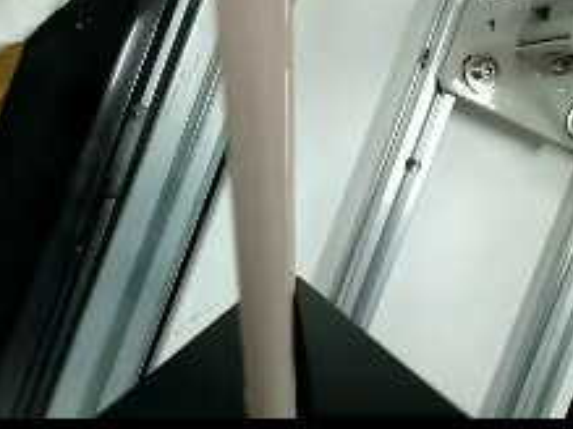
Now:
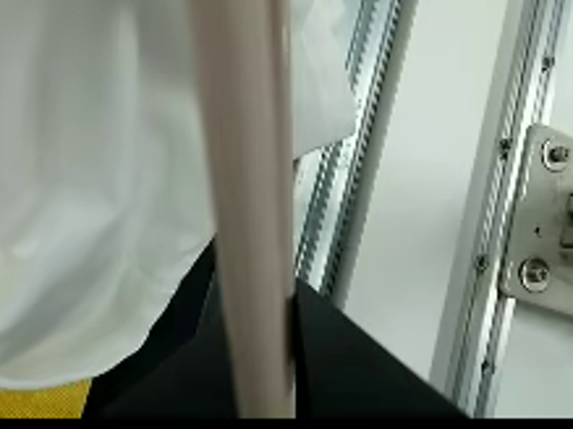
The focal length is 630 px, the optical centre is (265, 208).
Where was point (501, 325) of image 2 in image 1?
[435, 122]
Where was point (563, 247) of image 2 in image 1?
[520, 45]
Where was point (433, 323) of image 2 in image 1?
[363, 114]
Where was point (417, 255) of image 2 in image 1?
[354, 39]
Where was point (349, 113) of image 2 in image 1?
out of view
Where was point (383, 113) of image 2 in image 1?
out of view
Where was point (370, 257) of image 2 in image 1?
[300, 33]
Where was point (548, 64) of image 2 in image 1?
out of view
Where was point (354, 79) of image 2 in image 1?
out of view
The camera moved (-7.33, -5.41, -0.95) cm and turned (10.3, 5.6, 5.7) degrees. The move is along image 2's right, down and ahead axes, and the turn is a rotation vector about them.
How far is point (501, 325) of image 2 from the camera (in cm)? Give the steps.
Match in image 1: (435, 122)
Lens distortion: small
Without the rotation = (435, 122) rotated by (-10.3, -5.6, -5.7) degrees = (366, 223)
Shift in x = 366 - 501 = -135 px
Pixels from centre = 366 - 265 = 101 px
Depth = (focal length * move right - pixels from centre * move ahead) / shift = (630 * (-7.33) - 101 * (-0.95)) / (-135) = (-4617.9 - (-95.95)) / (-135) = -4521.95 / (-135) = 33.5 cm
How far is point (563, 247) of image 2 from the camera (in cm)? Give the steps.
Match in image 1: (520, 45)
Lens distortion: small
Without the rotation = (520, 45) rotated by (-10.3, -5.6, -5.7) degrees = (433, 145)
Shift in x = 433 - 563 = -130 px
Pixels from centre = 433 - 265 = 168 px
Depth = (focal length * move right - pixels from centre * move ahead) / shift = (630 * (-7.33) - 168 * (-0.95)) / (-130) = (-4617.9 - (-159.6)) / (-130) = -4458.3 / (-130) = 34.3 cm
